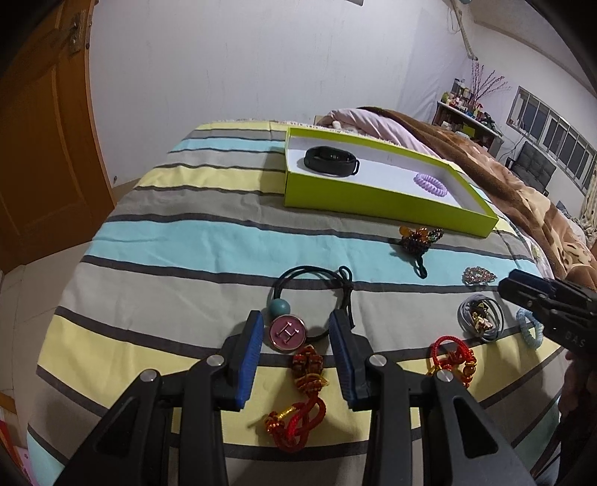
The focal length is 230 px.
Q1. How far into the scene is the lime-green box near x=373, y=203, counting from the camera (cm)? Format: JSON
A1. {"estimate_cm": 19.7}

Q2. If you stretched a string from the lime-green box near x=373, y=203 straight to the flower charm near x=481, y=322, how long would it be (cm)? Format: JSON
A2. {"estimate_cm": 14.0}

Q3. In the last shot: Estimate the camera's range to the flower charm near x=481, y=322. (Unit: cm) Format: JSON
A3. {"estimate_cm": 12.8}

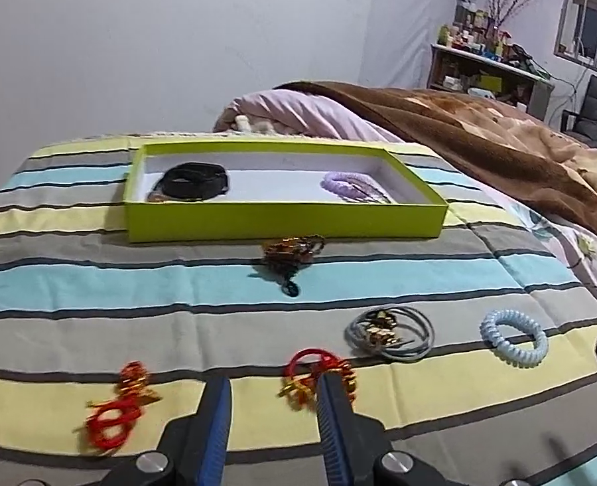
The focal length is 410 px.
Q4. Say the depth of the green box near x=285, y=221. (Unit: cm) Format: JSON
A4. {"estimate_cm": 31.9}

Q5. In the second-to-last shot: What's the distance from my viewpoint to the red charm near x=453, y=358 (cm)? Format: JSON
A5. {"estimate_cm": 11.5}

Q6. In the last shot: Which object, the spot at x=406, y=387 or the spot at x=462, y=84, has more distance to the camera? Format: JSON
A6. {"estimate": "spot at x=462, y=84"}

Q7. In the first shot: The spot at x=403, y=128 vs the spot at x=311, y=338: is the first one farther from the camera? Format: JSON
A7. {"estimate": true}

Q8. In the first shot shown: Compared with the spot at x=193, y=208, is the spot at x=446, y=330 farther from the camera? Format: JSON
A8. {"estimate": false}

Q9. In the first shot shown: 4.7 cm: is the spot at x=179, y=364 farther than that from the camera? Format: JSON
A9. {"estimate": true}

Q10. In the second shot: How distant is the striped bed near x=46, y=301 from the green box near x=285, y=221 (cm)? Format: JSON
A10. {"estimate_cm": 18.7}

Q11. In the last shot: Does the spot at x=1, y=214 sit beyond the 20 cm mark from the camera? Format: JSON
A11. {"estimate": true}

